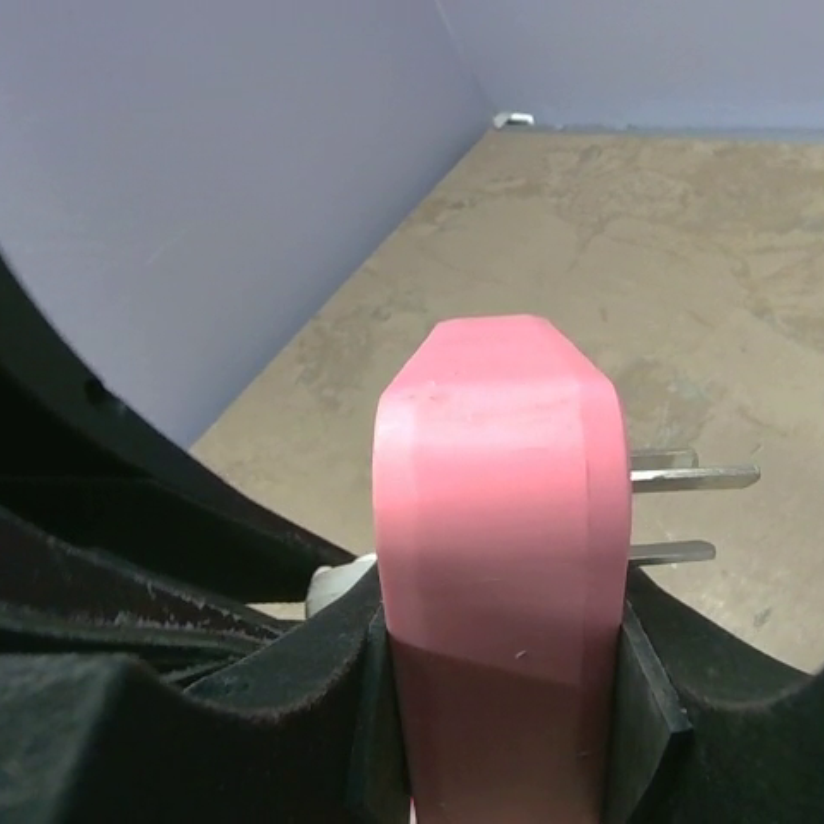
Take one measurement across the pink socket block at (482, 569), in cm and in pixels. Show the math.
True size ≈ 2.8 cm
Edge pixels: (380, 569), (625, 569)
Size in the image = 625 - 380 = 245 px
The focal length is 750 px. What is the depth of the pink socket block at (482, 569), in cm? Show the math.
Distance = focal length * true size / size in the image = 750 * 2.8 / 245 = 8.6 cm
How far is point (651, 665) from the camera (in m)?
0.082
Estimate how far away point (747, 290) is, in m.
0.464
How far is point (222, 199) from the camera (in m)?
0.610
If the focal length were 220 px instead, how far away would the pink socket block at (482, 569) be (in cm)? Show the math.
Distance = focal length * true size / size in the image = 220 * 2.8 / 245 = 2.5 cm
